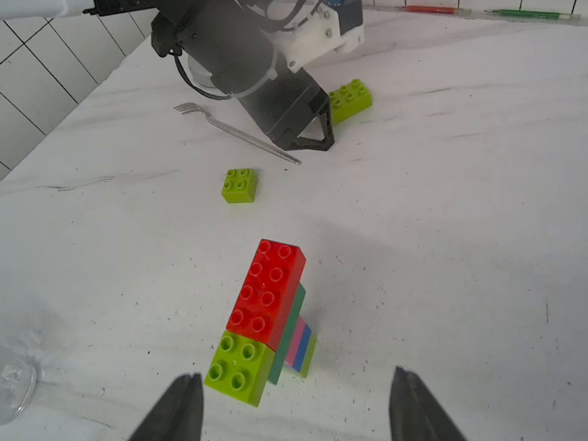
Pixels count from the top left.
> Would a depth camera at this viewpoint give the square lime-green brick at column 243, row 359 a lesser depth reading than the small lime brick at column 352, row 98?
yes
> First claim: the small lime brick at column 352, row 98 is nearer the camera than the square lime-green brick at column 243, row 359. Second claim: the square lime-green brick at column 243, row 359 is nearer the camera than the small lime brick at column 352, row 98. Which is true, the second claim or the first claim?
the second claim
> Does a push to the left in the image carry the small lime brick at column 352, row 98 away from or toward the square lime-green brick at column 243, row 359?
toward
